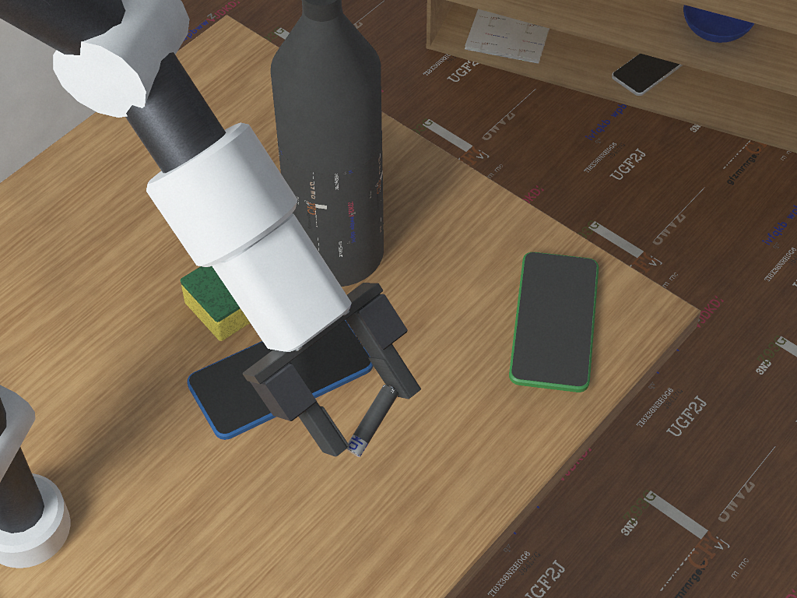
The point at column 238, row 366 is less than 90 cm from camera, true? Return a boolean.
False
For the bottle @ column 332, row 137 and the battery @ column 372, row 420, whose distance to the camera is larger?
The bottle.
How far does the phone @ column 554, row 322 lie from the point of view of this shot?
124.9 cm.
